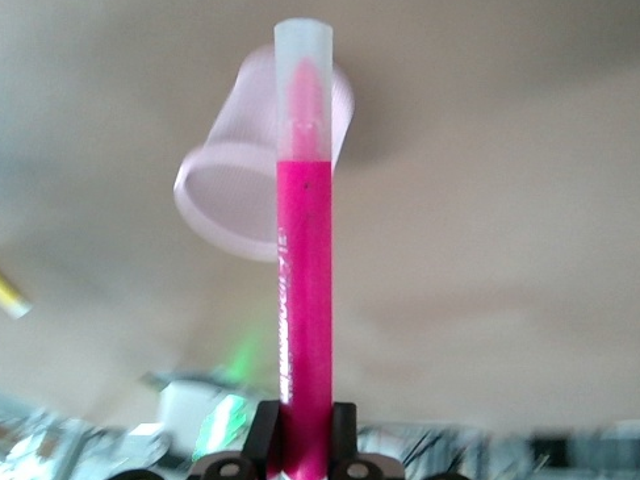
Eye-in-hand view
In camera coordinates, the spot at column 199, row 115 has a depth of 15 inches.
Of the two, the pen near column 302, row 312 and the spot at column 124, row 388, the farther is the spot at column 124, row 388.
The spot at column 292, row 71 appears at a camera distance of 5 inches.
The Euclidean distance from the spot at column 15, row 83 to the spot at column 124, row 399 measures 32 inches.
